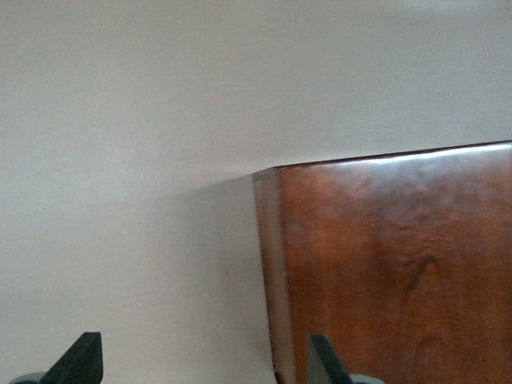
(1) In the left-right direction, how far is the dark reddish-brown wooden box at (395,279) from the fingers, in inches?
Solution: right by 7.6 in
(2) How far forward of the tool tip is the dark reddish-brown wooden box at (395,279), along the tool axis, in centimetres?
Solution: 21.0 cm
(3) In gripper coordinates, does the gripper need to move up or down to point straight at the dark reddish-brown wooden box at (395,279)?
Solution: down
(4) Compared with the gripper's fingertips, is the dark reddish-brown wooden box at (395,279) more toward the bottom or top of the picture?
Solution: top
